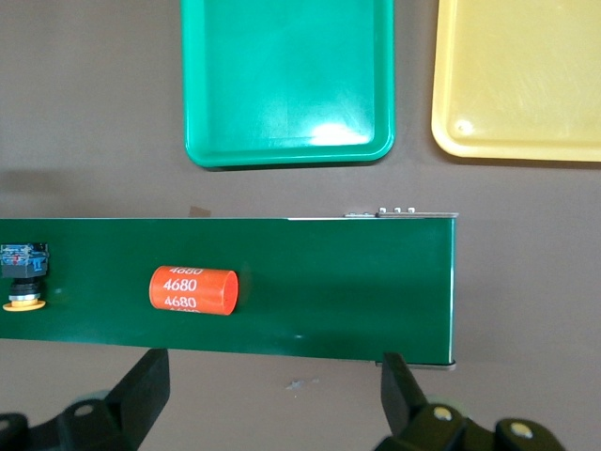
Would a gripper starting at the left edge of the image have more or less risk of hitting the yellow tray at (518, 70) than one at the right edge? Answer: Less.
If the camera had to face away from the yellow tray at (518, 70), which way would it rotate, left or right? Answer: Left.
